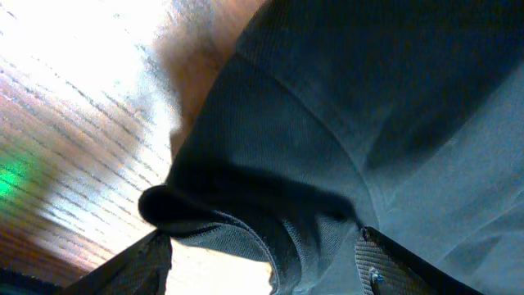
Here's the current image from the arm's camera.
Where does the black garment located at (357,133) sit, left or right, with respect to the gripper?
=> Relative to the gripper, the black garment located at (357,133) is on the right.
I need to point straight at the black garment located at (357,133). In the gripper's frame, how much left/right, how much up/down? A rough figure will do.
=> In the end effector's frame, pointing the fingers straight at the black garment located at (357,133) calls for a shift of 4 centimetres right and 3 centimetres up.
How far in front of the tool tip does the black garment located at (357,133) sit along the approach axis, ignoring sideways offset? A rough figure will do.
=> The axial distance from the jaws to the black garment located at (357,133) is 3 centimetres.
